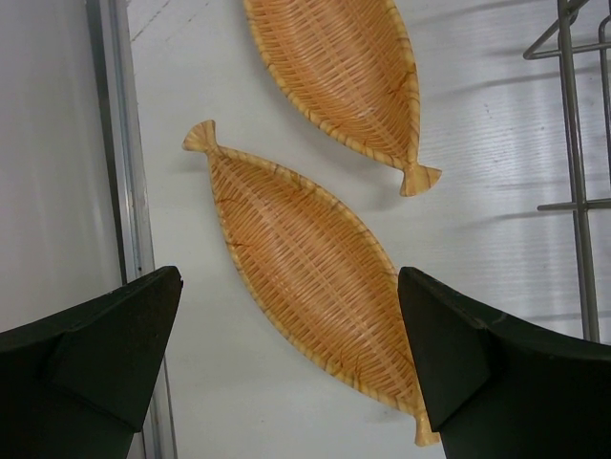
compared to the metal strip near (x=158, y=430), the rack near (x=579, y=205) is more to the right in this shot.
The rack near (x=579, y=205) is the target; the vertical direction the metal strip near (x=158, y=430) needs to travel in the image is up.
